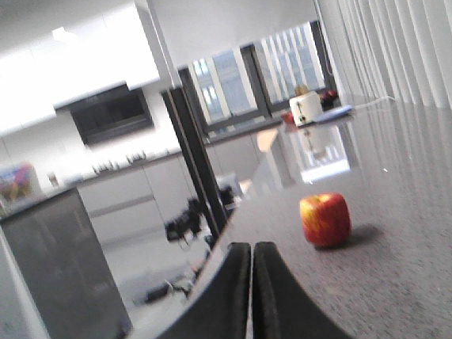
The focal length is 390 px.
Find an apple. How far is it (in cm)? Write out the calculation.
Position in the image: (324, 212)
Edge pixels: (320, 194), (330, 245)
Apparent span = sqrt((330 - 320)**2 + (245 - 194)**2) = 52 px
True span ~ 6.9 cm
Depth = focal length * true span / apparent span = 390 * 6.9 / 52 = 51.8 cm
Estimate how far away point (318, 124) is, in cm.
208.1
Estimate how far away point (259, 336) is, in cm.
9.1
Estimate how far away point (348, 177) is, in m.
0.856
